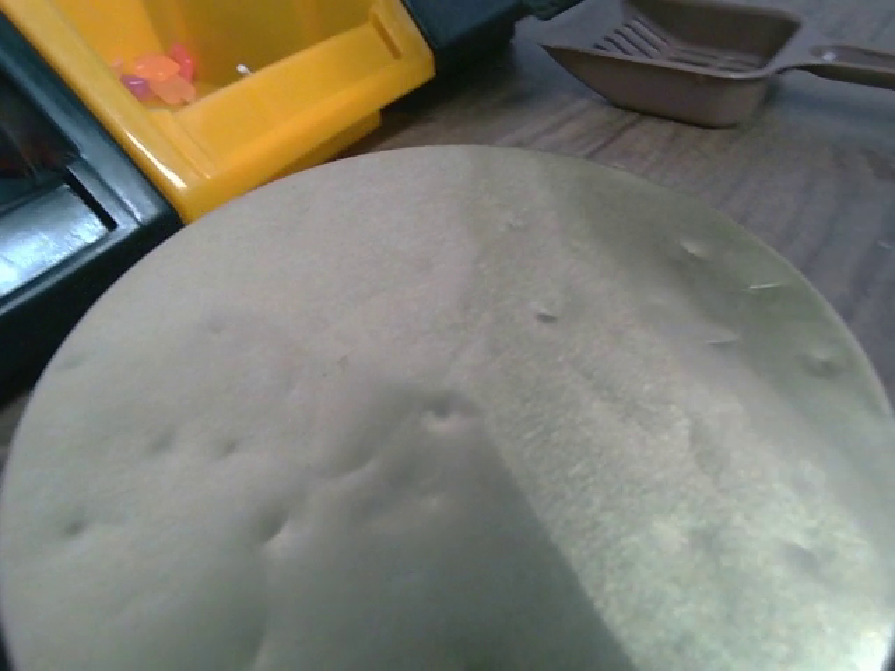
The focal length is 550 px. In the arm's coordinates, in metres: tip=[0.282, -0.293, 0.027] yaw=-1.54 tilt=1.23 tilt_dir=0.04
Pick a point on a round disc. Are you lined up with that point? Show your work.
Round disc: at (449, 408)
Where the gripper would land if lowered straight down: (456, 539)
Error right in the picture ~ 0.002 m
Error up in the picture ~ -0.011 m (measured in the arm's xy plane; from this camera angle, the point appears above the landing spot)
Picture right, in the arm's axes = (cos(yaw), sin(yaw)) = (cos(-1.54), sin(-1.54)) = (0.031, -1.000)
Picture up, in the arm's axes = (-sin(yaw), cos(yaw)) = (1.000, 0.031)
Move = error right * picture right + error up * picture up = 0.002 * (0.031, -1.000) + (-0.011) * (1.000, 0.031) = (-0.011, -0.002) m
Goal = tip + move = (0.282, -0.293) + (-0.011, -0.002) = (0.271, -0.295) m
Length of the move = sqrt((-0.011)**2 + (-0.002)**2) = 0.011 m
Lined up (within 0.02 m)? 0.011 < 0.02, so yes
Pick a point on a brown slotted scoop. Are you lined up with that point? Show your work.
Brown slotted scoop: at (713, 48)
Where the gripper would land if lowered straight down: (456, 539)
Error right in the picture ~ 0.132 m
Error up in the picture ~ 0.252 m
Picture right, in the arm's axes = (cos(yaw), sin(yaw)) = (cos(-1.54), sin(-1.54)) = (0.031, -1.000)
Picture up, in the arm's axes = (-sin(yaw), cos(yaw)) = (1.000, 0.031)
Move = error right * picture right + error up * picture up = 0.132 * (0.031, -1.000) + 0.252 * (1.000, 0.031) = (0.256, -0.124) m
Goal = tip + move = (0.282, -0.293) + (0.256, -0.124) = (0.538, -0.417) m
Length of the move = sqrt(0.256**2 + (-0.124)**2) = 0.284 m
Lined up (within 0.02 m)? 0.284 >= 0.02, so no
